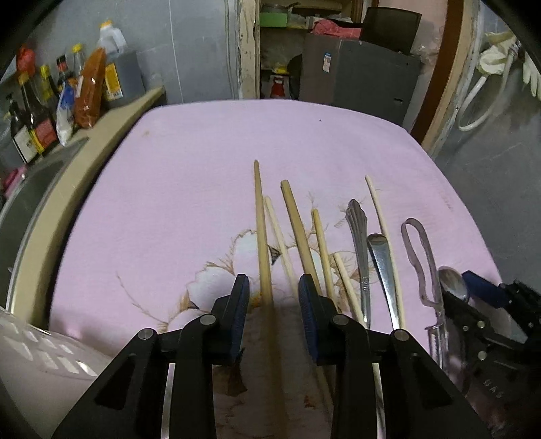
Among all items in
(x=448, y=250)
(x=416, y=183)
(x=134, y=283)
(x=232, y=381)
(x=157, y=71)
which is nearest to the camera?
(x=232, y=381)

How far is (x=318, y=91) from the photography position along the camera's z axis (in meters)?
0.905

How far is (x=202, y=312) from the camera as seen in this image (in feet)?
0.390

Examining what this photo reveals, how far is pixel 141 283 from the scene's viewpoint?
12.6 cm

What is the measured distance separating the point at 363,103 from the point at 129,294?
1.098 m

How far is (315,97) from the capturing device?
0.959 m

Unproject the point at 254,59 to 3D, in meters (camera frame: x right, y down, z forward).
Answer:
(-0.044, -0.428, 0.397)

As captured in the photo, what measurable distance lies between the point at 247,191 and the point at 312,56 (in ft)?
3.711

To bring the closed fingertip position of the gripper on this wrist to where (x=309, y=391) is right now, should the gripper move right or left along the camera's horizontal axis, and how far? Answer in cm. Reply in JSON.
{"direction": "right", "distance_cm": 2.2}

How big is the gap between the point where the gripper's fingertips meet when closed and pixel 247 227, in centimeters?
4.7

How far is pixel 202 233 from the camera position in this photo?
5.95 inches

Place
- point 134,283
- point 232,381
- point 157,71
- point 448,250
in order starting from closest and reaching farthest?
1. point 232,381
2. point 134,283
3. point 448,250
4. point 157,71

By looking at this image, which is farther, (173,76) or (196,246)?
(173,76)

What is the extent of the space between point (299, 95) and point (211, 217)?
1.377 metres

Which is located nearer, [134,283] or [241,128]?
[134,283]

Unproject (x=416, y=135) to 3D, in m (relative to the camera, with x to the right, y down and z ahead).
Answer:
(0.622, -0.396, 0.666)

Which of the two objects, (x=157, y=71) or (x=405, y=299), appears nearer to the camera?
(x=405, y=299)

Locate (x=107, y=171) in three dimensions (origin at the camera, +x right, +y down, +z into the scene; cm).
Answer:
(-20.9, -7.2, 19.5)

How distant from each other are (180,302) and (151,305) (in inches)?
0.89

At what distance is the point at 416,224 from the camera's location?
0.539 ft

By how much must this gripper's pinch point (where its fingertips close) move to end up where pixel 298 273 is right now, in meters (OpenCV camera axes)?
(0.018, -0.004, 0.005)

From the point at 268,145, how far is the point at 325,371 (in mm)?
213

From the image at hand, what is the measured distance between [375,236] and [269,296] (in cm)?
9.9

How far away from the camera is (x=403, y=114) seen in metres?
0.844

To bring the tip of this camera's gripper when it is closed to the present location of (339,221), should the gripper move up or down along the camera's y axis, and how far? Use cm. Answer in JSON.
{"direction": "up", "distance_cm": 4.1}

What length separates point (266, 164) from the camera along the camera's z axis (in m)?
0.196

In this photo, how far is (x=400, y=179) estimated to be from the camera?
0.199m
